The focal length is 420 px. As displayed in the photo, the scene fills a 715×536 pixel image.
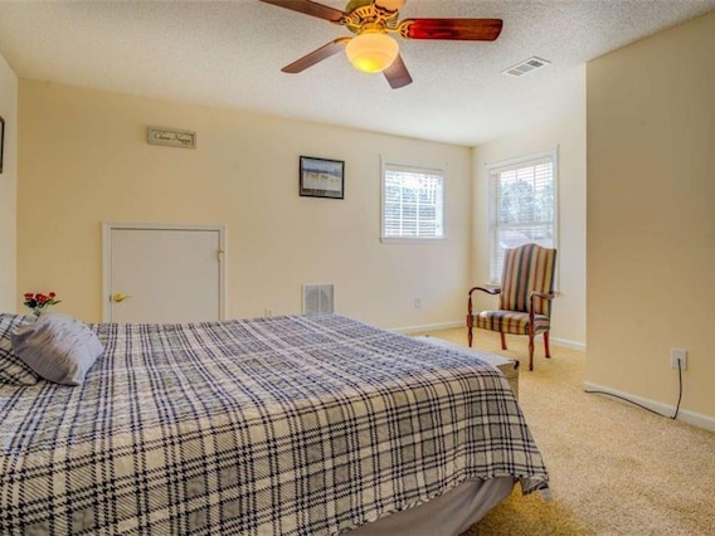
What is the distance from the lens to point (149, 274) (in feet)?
11.6

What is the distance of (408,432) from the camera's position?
4.19 feet

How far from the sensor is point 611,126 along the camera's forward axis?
2850 mm

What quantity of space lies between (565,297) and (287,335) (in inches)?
133

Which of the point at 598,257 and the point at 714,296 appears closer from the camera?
the point at 714,296

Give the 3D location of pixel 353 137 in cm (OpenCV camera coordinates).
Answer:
(-5, -140, 451)

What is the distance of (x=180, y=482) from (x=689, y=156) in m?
3.02

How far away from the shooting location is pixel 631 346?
9.21 feet

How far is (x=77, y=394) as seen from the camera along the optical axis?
1216 millimetres

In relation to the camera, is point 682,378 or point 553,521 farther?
point 682,378

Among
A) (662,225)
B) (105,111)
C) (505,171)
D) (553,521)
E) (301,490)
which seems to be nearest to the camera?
(301,490)

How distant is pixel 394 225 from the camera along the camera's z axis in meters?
4.87

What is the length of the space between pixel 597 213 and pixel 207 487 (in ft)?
9.72

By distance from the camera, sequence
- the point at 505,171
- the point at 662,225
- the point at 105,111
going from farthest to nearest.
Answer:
1. the point at 505,171
2. the point at 105,111
3. the point at 662,225

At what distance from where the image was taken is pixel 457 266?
5357 millimetres

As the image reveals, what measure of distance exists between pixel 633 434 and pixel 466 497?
59.0 inches

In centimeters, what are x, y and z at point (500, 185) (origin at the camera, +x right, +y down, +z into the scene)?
(171, -99, 505)

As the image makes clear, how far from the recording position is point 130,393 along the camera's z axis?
1.22 metres

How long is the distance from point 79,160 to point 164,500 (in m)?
3.31

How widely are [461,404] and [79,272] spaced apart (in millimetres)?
3267

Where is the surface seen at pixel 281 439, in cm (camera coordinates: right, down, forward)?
(-20, 44, 107)

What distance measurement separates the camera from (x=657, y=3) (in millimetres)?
2271

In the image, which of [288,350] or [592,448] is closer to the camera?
[288,350]
